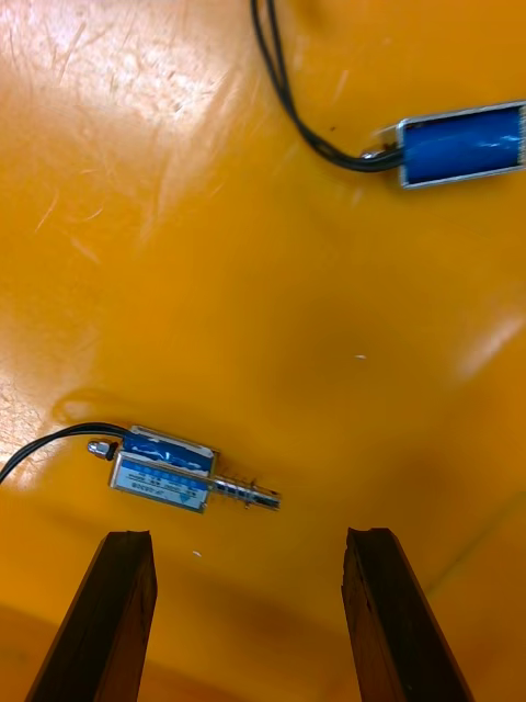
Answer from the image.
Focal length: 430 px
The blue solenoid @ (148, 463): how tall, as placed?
I'd say 0.7 inches.
